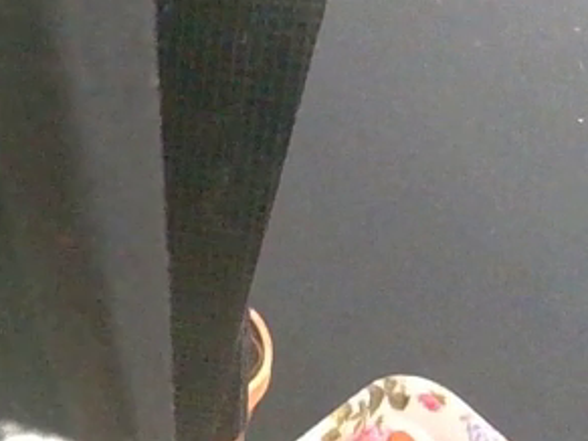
The point at (63, 164) — depth? Answer: The point at (63, 164) sits about 4.2 cm away.
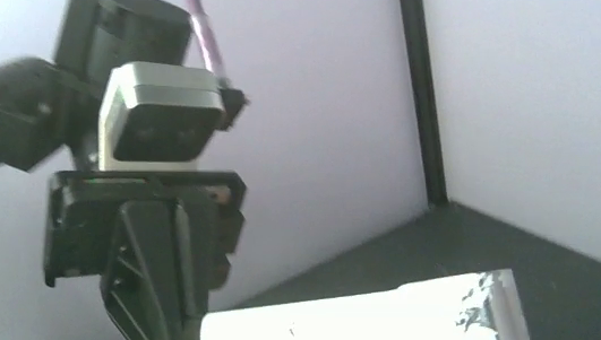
The point at (198, 247) — depth? Answer: The point at (198, 247) sits about 22.6 cm away.
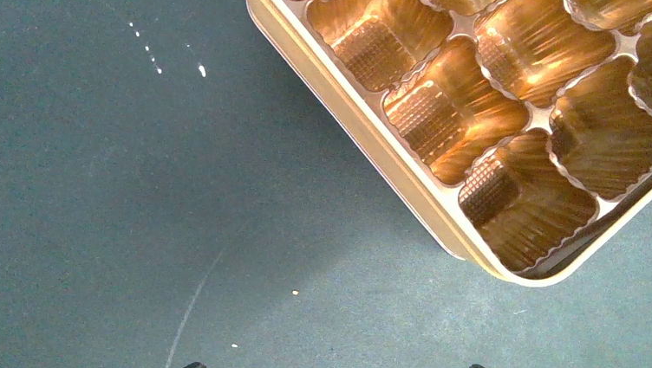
The point at (609, 203) — depth? Answer: The point at (609, 203) sits about 13.5 cm away.
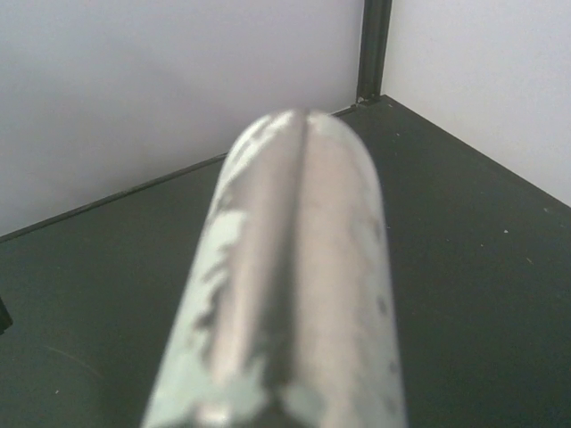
The point at (542, 113) — depth? Answer: The point at (542, 113) sits about 42.9 cm away.
